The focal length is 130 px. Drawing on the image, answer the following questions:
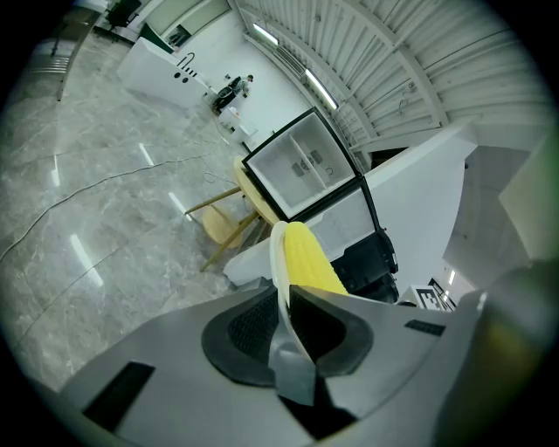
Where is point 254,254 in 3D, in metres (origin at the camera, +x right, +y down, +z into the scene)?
(-0.203, 0.237, 0.969)

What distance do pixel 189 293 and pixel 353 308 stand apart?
999 millimetres

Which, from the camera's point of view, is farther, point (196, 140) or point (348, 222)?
point (196, 140)

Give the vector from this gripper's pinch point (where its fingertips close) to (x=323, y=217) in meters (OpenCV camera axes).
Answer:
(0.208, -0.081, 0.547)

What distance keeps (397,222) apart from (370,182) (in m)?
0.42

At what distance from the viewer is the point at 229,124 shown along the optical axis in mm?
3081

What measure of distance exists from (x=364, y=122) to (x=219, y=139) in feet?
10.31

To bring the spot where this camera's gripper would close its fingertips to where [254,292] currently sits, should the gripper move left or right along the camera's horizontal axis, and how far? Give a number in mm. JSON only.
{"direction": "left", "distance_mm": 28}

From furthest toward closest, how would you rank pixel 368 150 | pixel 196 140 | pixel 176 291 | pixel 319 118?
pixel 368 150, pixel 196 140, pixel 176 291, pixel 319 118

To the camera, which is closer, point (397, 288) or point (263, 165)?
point (263, 165)

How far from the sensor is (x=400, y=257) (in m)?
1.08

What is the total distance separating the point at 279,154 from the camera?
30.94 inches

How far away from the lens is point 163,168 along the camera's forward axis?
94.1 centimetres

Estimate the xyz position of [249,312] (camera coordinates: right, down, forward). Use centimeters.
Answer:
(-2.0, 5.5, 7.0)

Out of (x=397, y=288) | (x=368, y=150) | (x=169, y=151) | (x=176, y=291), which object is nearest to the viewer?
(x=176, y=291)

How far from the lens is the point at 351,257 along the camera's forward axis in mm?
1046

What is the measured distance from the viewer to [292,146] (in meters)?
0.76

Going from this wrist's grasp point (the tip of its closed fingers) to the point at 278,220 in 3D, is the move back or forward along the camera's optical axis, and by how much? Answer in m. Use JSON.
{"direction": "forward", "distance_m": 0.609}

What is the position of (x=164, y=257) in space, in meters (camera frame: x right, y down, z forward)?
(-0.757, 0.226, 0.676)

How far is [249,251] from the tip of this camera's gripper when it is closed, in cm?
104.9

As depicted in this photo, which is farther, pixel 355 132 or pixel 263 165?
pixel 355 132

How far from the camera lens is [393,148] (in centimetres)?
177.3

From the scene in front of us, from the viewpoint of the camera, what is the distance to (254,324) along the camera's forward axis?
0.07m

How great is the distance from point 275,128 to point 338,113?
1.81m

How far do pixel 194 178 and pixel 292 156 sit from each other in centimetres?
114.5

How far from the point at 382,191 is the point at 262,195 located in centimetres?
71.9

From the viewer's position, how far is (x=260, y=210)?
582 millimetres
